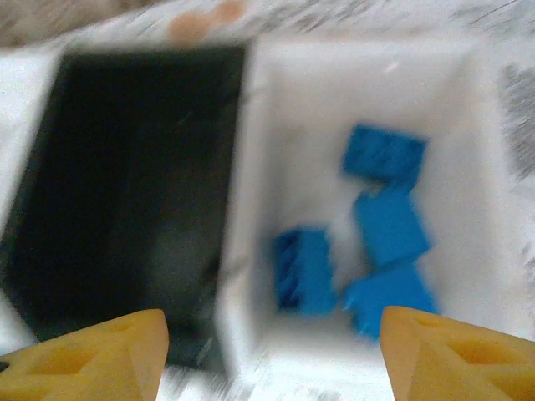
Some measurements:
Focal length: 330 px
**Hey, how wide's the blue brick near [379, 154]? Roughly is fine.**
3 cm

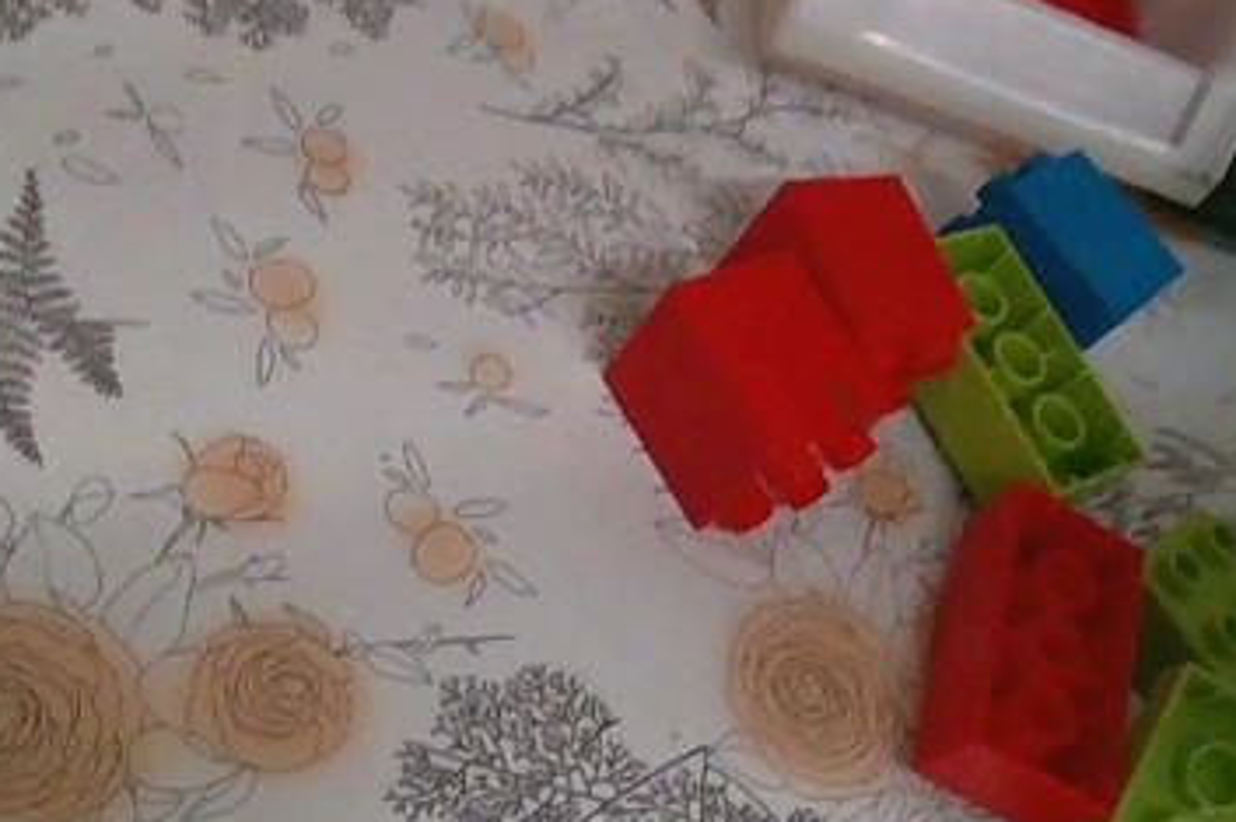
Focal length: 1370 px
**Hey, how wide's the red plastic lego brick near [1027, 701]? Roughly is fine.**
4 cm

